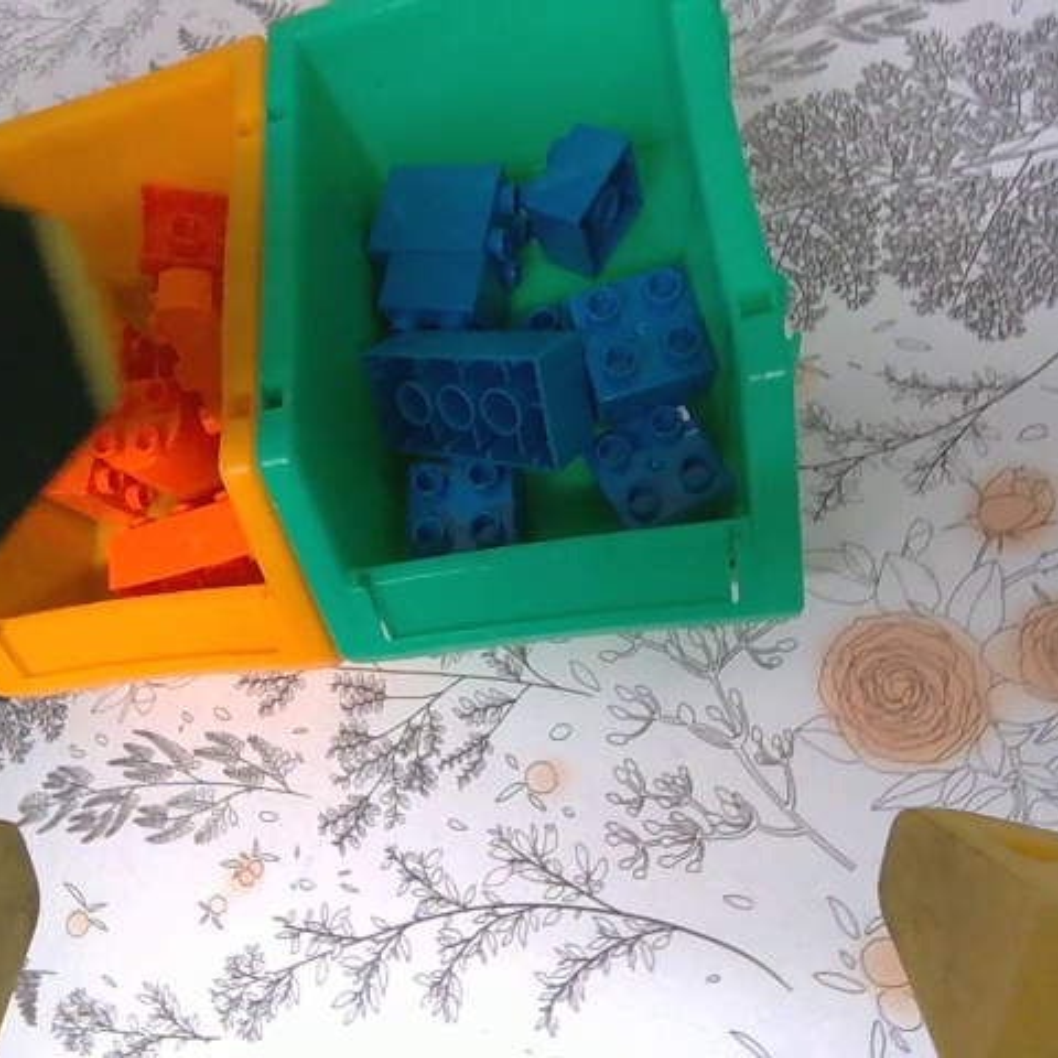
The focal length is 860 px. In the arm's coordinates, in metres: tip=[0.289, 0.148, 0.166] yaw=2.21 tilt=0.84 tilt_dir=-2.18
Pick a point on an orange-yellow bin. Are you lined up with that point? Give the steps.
Orange-yellow bin: pixel (135, 629)
Where the gripper would land if lowered vertically: (650, 842)
Error right in the image ≈ -0.134 m
Error up in the image ≈ 0.061 m
Image right, in the arm's axes = (cos(yaw), sin(yaw)) = (cos(2.21), sin(2.21)) = (-0.597, 0.803)
Image up, in the arm's axes = (-sin(yaw), cos(yaw)) = (-0.803, -0.597)
Move = error right × image right + error up × image up = -0.134 × (-0.597, 0.803) + 0.061 × (-0.803, -0.597) = (0.031, -0.144) m
New position = tip + move = (0.289, 0.148) + (0.031, -0.144) = (0.320, 0.004) m
Distance to move = √(0.031² + (-0.144)²) = 0.147 m
Lined up (within 0.02 m)? 0.147 ≥ 0.02, so no
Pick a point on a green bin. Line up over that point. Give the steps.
Green bin: pixel (552, 583)
Where the gripper would land if lowered vertically: (650, 842)
Error right in the image ≈ -0.013 m
Error up in the image ≈ 0.062 m
Image right, in the arm's axes = (cos(yaw), sin(yaw)) = (cos(2.21), sin(2.21)) = (-0.597, 0.803)
Image up, in the arm's axes = (-sin(yaw), cos(yaw)) = (-0.803, -0.597)
Move = error right × image right + error up × image up = -0.013 × (-0.597, 0.803) + 0.062 × (-0.803, -0.597) = (-0.042, -0.047) m
New position = tip + move = (0.289, 0.148) + (-0.042, -0.047) = (0.247, 0.101) m
Distance to move = √((-0.042)² + (-0.047)²) = 0.063 m
Already lined up (within 0.02 m)? 0.063 ≥ 0.02, so no
